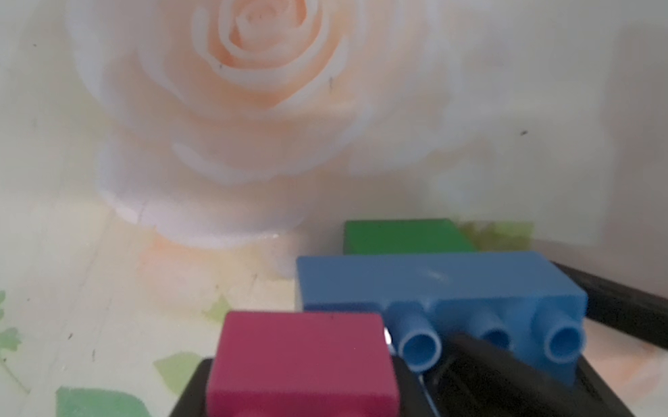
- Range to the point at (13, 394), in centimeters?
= 14.1
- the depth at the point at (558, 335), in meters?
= 0.115
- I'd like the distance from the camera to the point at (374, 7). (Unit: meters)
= 0.117
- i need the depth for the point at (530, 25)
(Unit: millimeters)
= 126
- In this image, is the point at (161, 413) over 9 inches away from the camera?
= No.
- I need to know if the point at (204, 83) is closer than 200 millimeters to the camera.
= Yes.
